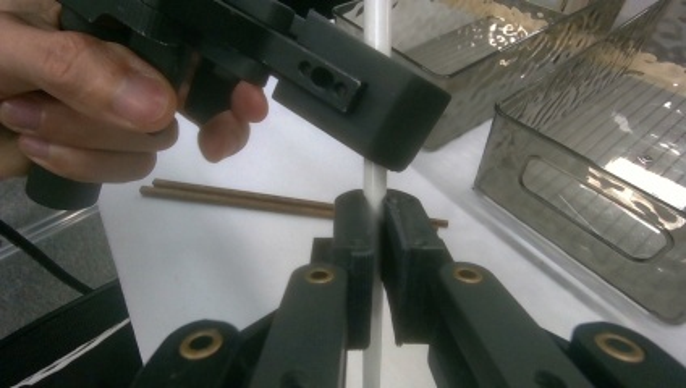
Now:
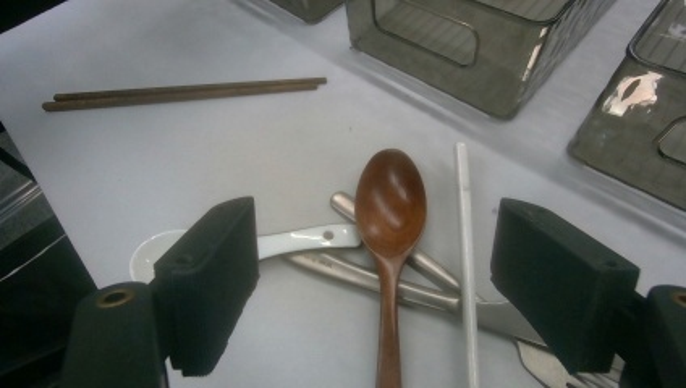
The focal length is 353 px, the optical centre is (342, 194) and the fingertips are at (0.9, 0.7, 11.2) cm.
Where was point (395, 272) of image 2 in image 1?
out of view
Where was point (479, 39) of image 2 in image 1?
[674, 243]
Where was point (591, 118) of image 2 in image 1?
out of view
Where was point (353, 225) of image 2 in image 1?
out of view
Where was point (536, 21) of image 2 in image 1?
out of view
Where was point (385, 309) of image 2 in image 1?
out of view
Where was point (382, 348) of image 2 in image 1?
out of view
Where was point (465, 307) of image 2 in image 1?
out of view
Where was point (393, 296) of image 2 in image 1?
out of view
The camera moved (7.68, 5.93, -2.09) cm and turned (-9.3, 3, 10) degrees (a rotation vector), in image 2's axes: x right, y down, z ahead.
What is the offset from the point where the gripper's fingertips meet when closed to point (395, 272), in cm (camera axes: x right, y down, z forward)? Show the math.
In image 1: out of view, so can't triangulate
Depth: about 18.7 cm
Right of the camera = (x - centre x) * depth / focal length = (395 - 342) * 18.7 / 353 = 2.8 cm
Down from the camera = (y - centre y) * depth / focal length = (272 - 194) * 18.7 / 353 = 4.1 cm
Offset = (right, down, depth) - fingertips = (2.8, 4.1, 18.7) - (0.9, 0.7, 11.2) = (1.9, 3.4, 7.5) cm
If I closed now, would that point be between the fingertips? no
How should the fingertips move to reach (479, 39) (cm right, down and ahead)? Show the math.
In image 1: (674, 243)
Lens distortion: small
Without the rotation = (674, 243) rotated by (9.3, -3, -10) degrees = (640, 131)
Shift in x = 640 - 479 = 161 px
Pixels from centre = 640 - 342 = 298 px
Depth = (focal length * move right - pixels from centre * move ahead) / shift = (353 * 7.68 - 298 * (-2.09)) / 161 = (2711.04 - (-622.82)) / 161 = 3333.86 / 161 = 20.7 cm
Right of the camera = (x - centre x) * depth / focal length = (479 - 342) * 20.7 / 353 = 8.0 cm
Down from the camera = (y - centre y) * depth / focal length = (39 - 194) * 20.7 / 353 = -9.1 cm
Offset = (right, down, depth) - fingertips = (8.0, -9.1, 20.7) - (0.9, 0.7, 11.2) = (7.1, -9.8, 9.5) cm
If I closed now, would that point be between the fingertips? no
